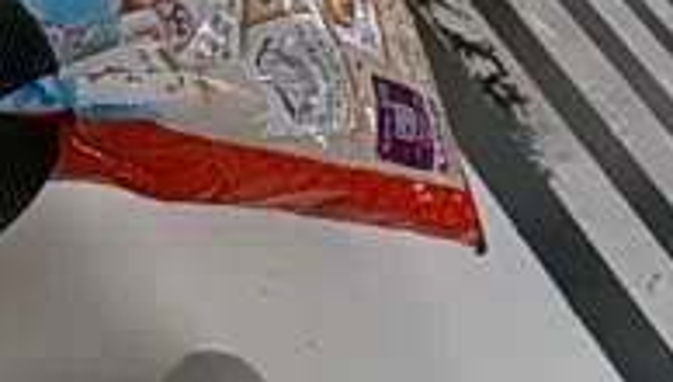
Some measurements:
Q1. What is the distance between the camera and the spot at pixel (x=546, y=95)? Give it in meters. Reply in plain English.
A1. Looks like 2.7m.

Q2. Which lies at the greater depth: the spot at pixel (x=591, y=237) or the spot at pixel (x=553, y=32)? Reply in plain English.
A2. The more distant is the spot at pixel (x=553, y=32).

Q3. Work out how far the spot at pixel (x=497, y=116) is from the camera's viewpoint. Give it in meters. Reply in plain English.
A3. Maybe 2.4m.

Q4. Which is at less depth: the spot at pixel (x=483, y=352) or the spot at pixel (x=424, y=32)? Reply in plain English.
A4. That would be the spot at pixel (x=483, y=352).

